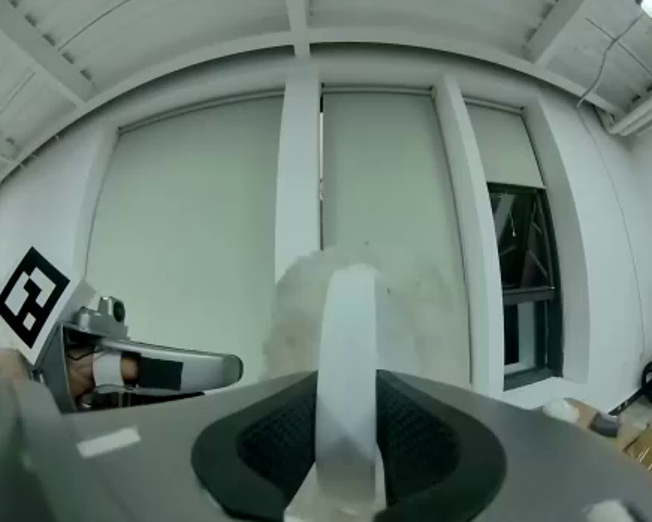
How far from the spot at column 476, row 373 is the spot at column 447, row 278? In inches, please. 22.0 in.
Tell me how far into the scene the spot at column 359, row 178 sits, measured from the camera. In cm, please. 129.4 cm.
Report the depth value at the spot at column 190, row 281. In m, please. 1.281 m.
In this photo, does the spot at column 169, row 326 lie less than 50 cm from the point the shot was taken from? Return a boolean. False
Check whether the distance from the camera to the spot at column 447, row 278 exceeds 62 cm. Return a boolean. True
